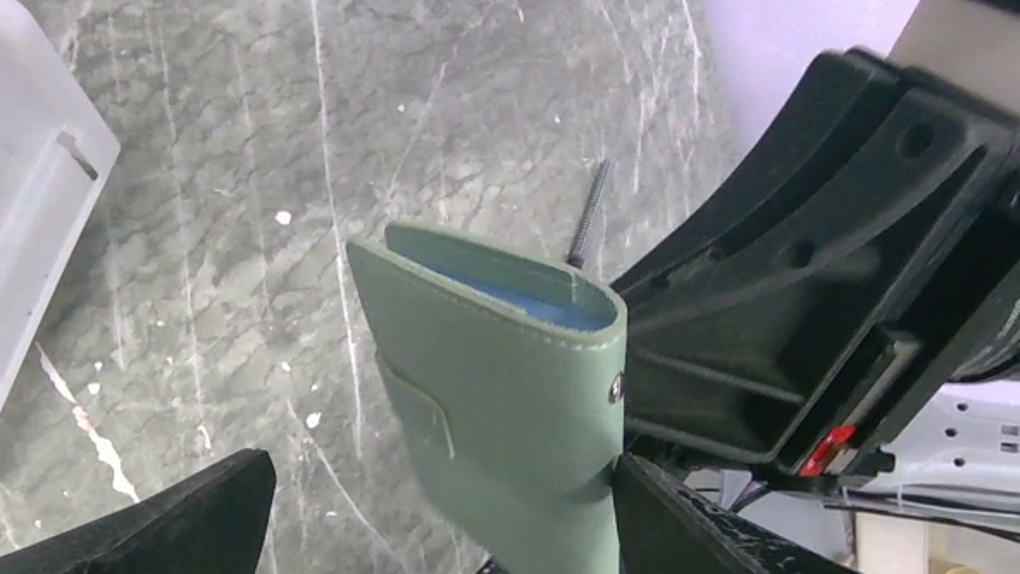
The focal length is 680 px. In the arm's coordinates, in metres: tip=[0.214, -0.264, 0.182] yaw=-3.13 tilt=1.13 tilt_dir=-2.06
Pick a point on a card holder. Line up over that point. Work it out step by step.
Card holder: pixel (500, 345)
Going straight down, the gripper lands at: (172, 445)
Gap right in the image ≈ -0.007 m, after correcting for the viewing angle (in raw pixels, the point is right of the landing spot)
Gap up in the image ≈ 0.026 m
Image right, in the arm's axes = (cos(yaw), sin(yaw)) = (cos(-3.13), sin(-3.13)) = (-1.000, -0.012)
Image up, in the arm's axes = (-sin(yaw), cos(yaw)) = (0.012, -1.000)
Move = gap right × image right + gap up × image up = -0.007 × (-1.000, -0.012) + 0.026 × (0.012, -1.000) = (0.007, -0.026) m
Target = tip + move = (0.214, -0.264) + (0.007, -0.026) = (0.221, -0.290) m
Distance to move = √(0.007² + (-0.026)²) = 0.027 m
Already lined up (within 0.02 m)? 0.027 ≥ 0.02, so no
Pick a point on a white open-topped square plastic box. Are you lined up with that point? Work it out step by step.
White open-topped square plastic box: pixel (14, 147)
Going straight down, the gripper lands at: (172, 445)
Gap right in the image ≈ -0.060 m
Gap up in the image ≈ 0.105 m
Image right, in the arm's axes = (cos(yaw), sin(yaw)) = (cos(-3.13), sin(-3.13)) = (-1.000, -0.012)
Image up, in the arm's axes = (-sin(yaw), cos(yaw)) = (0.012, -1.000)
Move = gap right × image right + gap up × image up = -0.060 × (-1.000, -0.012) + 0.105 × (0.012, -1.000) = (0.061, -0.104) m
Target = tip + move = (0.214, -0.264) + (0.061, -0.104) = (0.275, -0.368) m
Distance to move = √(0.061² + (-0.104)²) = 0.121 m
Lined up (within 0.02 m)? 0.121 ≥ 0.02, so no
